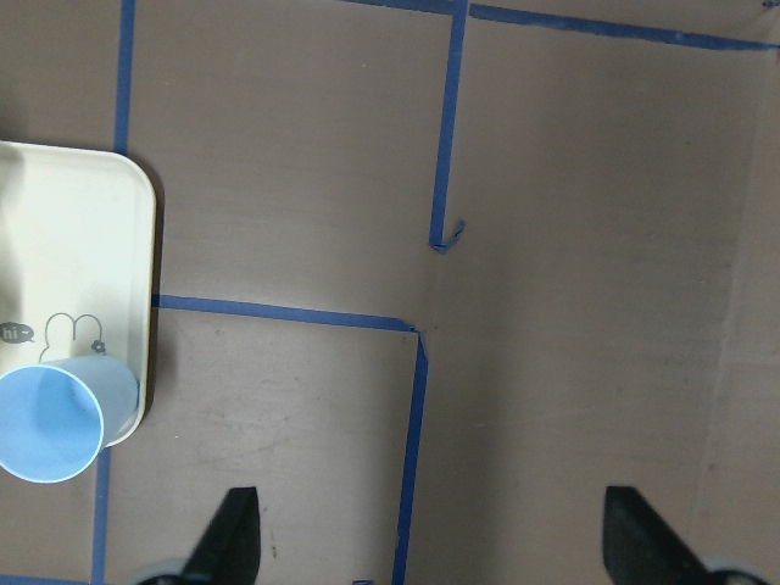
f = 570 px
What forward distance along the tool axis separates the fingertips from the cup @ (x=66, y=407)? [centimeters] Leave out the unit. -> 25.7
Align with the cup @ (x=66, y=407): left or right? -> left
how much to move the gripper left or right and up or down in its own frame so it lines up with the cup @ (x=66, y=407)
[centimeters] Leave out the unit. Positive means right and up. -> -26.0, -5.7
